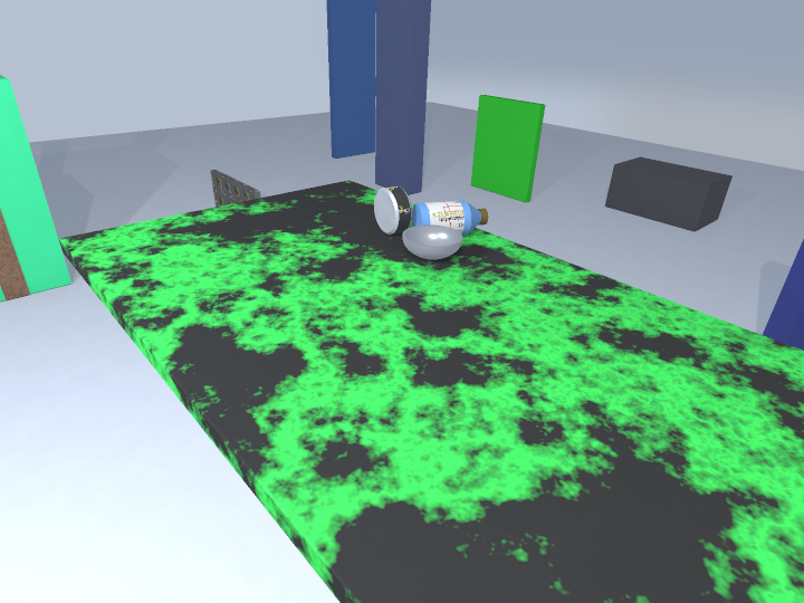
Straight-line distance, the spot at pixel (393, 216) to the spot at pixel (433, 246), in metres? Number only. 0.130
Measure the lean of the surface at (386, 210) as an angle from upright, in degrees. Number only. 0
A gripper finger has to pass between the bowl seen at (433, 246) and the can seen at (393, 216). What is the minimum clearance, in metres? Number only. 0.031
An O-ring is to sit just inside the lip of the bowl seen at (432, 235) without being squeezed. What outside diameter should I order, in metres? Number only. 0.091
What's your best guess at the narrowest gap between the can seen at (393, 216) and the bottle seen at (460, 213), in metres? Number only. 0.008
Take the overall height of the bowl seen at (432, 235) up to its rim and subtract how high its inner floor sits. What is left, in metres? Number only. 0.033
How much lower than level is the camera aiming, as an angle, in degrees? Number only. 29
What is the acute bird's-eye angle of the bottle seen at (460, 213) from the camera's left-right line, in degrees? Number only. 16
